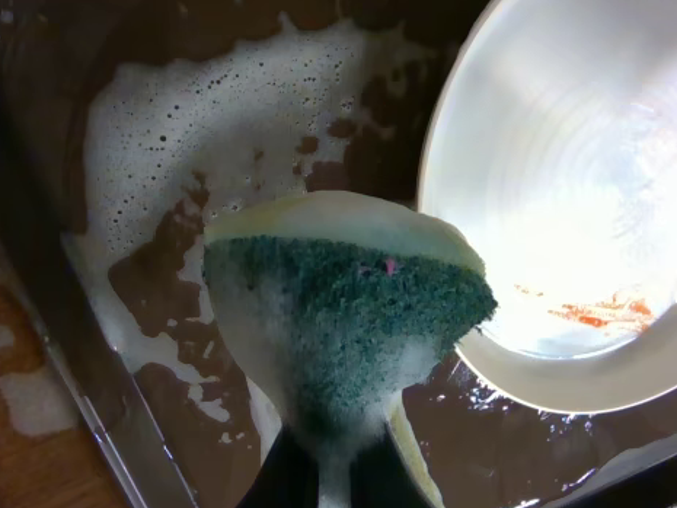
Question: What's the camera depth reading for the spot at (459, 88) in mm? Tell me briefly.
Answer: Estimated at 164 mm.

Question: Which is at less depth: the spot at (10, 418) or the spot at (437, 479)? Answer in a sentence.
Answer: The spot at (10, 418) is the nearer one.

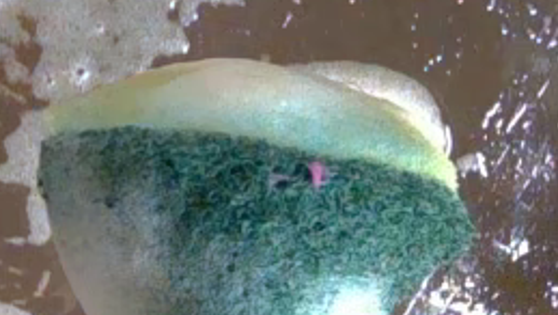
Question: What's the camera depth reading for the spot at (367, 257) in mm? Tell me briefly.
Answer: Estimated at 78 mm.

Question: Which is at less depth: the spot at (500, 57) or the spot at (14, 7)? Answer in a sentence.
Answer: The spot at (14, 7) is the nearer one.

